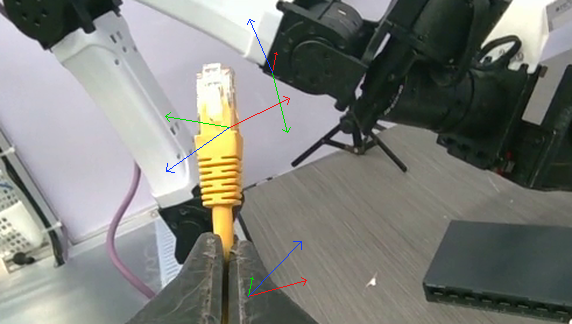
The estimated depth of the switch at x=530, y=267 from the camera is 46.4 cm.
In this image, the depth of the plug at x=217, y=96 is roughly 15.0 cm.
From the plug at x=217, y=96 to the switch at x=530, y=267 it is 40.9 cm.
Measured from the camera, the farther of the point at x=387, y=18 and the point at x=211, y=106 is the point at x=387, y=18.
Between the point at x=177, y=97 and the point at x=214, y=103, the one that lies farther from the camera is the point at x=177, y=97.
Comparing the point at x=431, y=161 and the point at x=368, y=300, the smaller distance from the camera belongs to the point at x=368, y=300.
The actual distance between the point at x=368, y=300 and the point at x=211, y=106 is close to 41.7 cm.
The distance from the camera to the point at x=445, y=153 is 72.6 cm.
